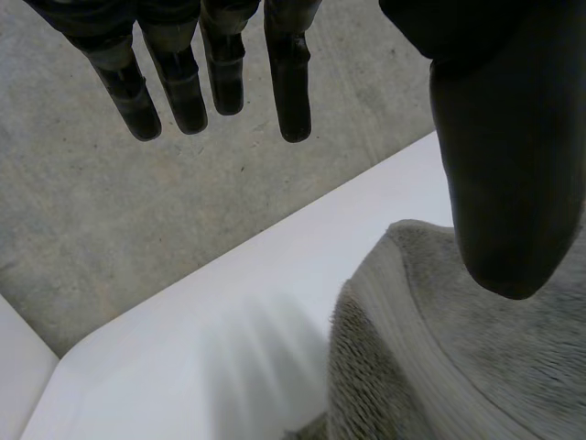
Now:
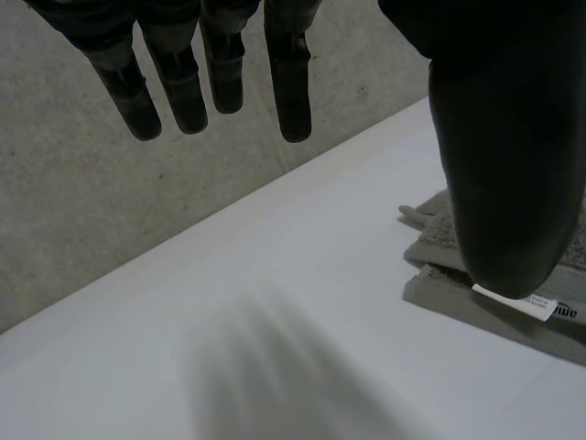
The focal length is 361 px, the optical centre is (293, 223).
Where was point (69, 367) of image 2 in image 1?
[163, 381]
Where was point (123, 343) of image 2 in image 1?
[223, 356]
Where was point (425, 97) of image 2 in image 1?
hidden
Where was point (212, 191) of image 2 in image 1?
[296, 185]
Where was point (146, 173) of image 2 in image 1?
[227, 166]
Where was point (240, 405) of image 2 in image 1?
out of view
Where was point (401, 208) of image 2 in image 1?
hidden
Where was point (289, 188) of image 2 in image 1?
[385, 180]
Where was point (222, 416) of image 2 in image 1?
out of view
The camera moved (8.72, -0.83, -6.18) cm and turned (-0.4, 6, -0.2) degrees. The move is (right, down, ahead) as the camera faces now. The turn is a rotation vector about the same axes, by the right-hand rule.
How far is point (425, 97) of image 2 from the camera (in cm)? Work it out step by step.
Same point in image 1: hidden, so can't triangulate
Depth by eye: about 78.8 cm
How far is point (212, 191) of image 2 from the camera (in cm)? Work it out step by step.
Same point in image 1: (296, 185)
Lens distortion: small
Without the rotation = (296, 185) rotated by (0.4, -6, 0.2) degrees = (258, 182)
Parallax in x = 258 - 212 = 46 px
Pixels from centre = 258 - 293 = -35 px
Depth = (focal length * move right - pixels from centre * move ahead) / parallax = (361 * 8.72 - (-35) * (-6.18)) / 46 = (3147.92 - 216.3) / 46 = 2931.62 / 46 = 63.7 cm
